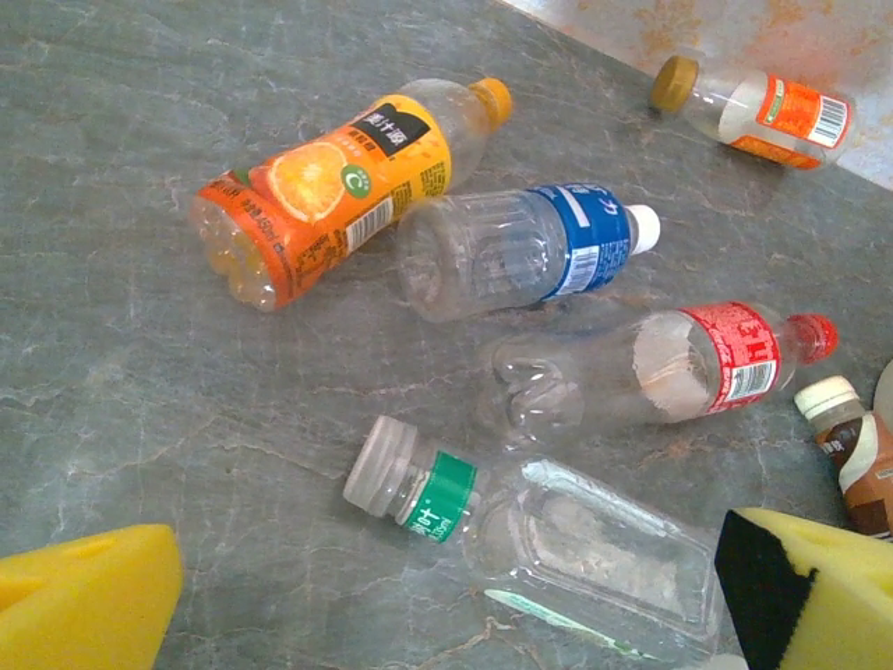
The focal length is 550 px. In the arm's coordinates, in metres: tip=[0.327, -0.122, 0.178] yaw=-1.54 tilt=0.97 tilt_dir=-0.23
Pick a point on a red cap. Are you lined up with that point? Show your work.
Red cap: at (816, 331)
Where the gripper would land if it went straight down: (315, 585)
Error right in the picture ≈ 0.285 m
Error up in the picture ≈ 0.144 m
Picture right, in the arm's axes = (cos(yaw), sin(yaw)) = (cos(-1.54), sin(-1.54)) = (0.031, -1.000)
Picture up, in the arm's axes = (-sin(yaw), cos(yaw)) = (1.000, 0.031)
Move = error right × picture right + error up × picture up = 0.285 × (0.031, -1.000) + 0.144 × (1.000, 0.031) = (0.153, -0.281) m
New position = tip + move = (0.327, -0.122) + (0.153, -0.281) = (0.480, -0.403) m
Length of the move = √(0.153² + (-0.281)²) = 0.320 m
Lined up (within 0.02 m)? 0.320 ≥ 0.02, so no
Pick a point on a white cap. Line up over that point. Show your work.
White cap: at (646, 217)
Where the gripper would land if it went straight down: (315, 585)
Error right in the picture ≈ 0.170 m
Error up in the picture ≈ 0.203 m
Picture right, in the arm's axes = (cos(yaw), sin(yaw)) = (cos(-1.54), sin(-1.54)) = (0.031, -1.000)
Picture up, in the arm's axes = (-sin(yaw), cos(yaw)) = (1.000, 0.031)
Move = error right × picture right + error up × picture up = 0.170 × (0.031, -1.000) + 0.203 × (1.000, 0.031) = (0.208, -0.164) m
New position = tip + move = (0.327, -0.122) + (0.208, -0.164) = (0.535, -0.286) m
Length of the move = √(0.208² + (-0.164)²) = 0.265 m
Lined up already (within 0.02 m)? 0.265 ≥ 0.02, so no
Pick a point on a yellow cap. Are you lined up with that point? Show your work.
Yellow cap: at (674, 83)
Where the gripper would land if it went straight down: (315, 585)
Error right in the picture ≈ 0.236 m
Error up in the picture ≈ 0.360 m
Picture right, in the arm's axes = (cos(yaw), sin(yaw)) = (cos(-1.54), sin(-1.54)) = (0.031, -1.000)
Picture up, in the arm's axes = (-sin(yaw), cos(yaw)) = (1.000, 0.031)
Move = error right × picture right + error up × picture up = 0.236 × (0.031, -1.000) + 0.360 × (1.000, 0.031) = (0.367, -0.225) m
New position = tip + move = (0.327, -0.122) + (0.367, -0.225) = (0.694, -0.347) m
Length of the move = √(0.367² + (-0.225)²) = 0.430 m
Lined up (within 0.02 m)? 0.430 ≥ 0.02, so no
